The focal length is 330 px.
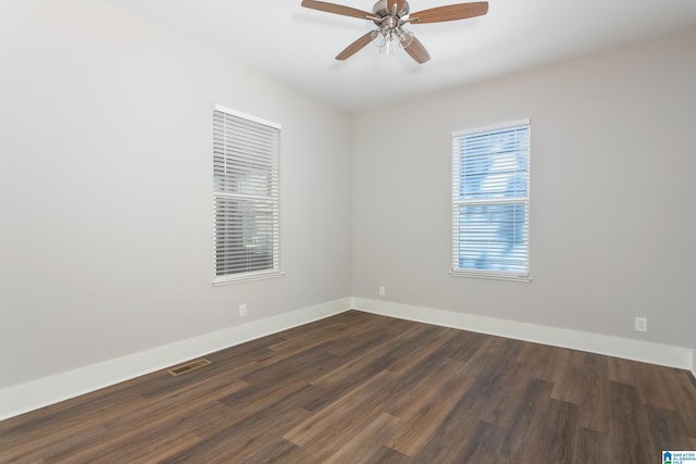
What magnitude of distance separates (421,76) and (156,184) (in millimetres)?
2934

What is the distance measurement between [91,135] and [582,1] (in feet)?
12.4

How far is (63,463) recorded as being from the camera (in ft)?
5.52

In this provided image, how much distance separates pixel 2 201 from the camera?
208cm

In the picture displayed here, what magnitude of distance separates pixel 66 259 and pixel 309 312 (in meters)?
2.59

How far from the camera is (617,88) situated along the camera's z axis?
10.2 ft

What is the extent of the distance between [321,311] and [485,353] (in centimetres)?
211

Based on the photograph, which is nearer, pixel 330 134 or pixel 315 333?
pixel 315 333

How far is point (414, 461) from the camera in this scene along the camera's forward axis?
5.60ft

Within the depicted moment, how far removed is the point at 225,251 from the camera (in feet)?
11.0

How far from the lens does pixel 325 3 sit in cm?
213

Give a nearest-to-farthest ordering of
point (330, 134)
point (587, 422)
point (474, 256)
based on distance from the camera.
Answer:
point (587, 422) < point (474, 256) < point (330, 134)

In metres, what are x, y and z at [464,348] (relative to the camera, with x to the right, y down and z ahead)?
(1.19, 1.18, 3.34)

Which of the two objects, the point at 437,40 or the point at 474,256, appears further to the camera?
the point at 474,256

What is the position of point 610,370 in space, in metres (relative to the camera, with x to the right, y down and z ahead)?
(2.25, 1.18, 2.81)

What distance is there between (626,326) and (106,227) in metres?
4.59

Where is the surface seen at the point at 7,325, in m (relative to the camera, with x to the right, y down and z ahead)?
(-2.17, 0.60, 2.10)

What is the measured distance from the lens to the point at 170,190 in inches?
114

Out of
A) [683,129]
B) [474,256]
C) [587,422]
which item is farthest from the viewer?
[474,256]

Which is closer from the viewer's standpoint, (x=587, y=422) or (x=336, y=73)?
(x=587, y=422)

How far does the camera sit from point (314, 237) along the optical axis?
439cm

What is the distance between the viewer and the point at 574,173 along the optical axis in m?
3.31

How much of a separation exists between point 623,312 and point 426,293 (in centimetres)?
196
